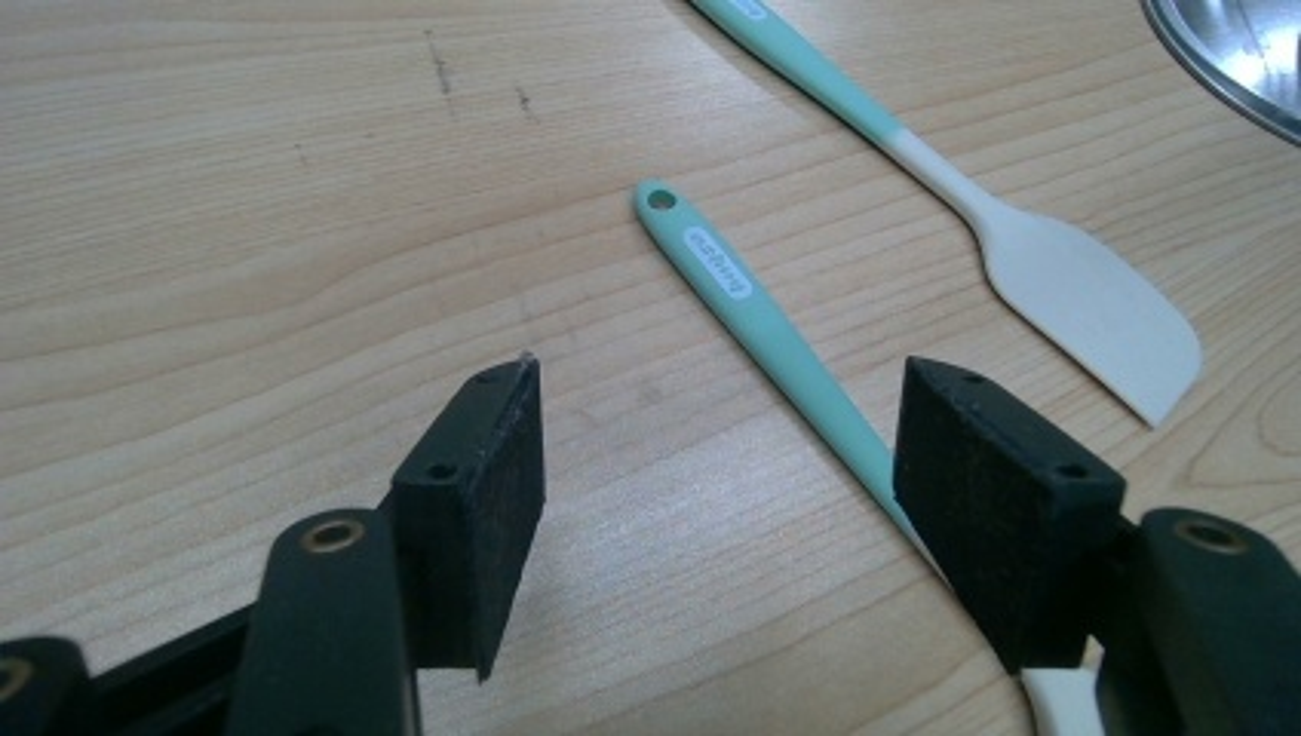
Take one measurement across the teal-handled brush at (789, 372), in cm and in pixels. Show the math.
Real span ≈ 1.2 cm
Edges: (775, 385), (813, 353)
Span in the image = √((813 - 775)² + (385 - 353)²) = 50 px
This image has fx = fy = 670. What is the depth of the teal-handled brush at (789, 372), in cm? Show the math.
Depth = focal length · real span / span in the image = 670 · 1.2 / 50 = 16.1 cm
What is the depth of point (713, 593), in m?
0.139
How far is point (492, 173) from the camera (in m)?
0.184
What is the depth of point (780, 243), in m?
0.183
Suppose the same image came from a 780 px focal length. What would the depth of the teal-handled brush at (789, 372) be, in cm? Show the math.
Depth = focal length · real span / span in the image = 780 · 1.2 / 50 = 18.7 cm
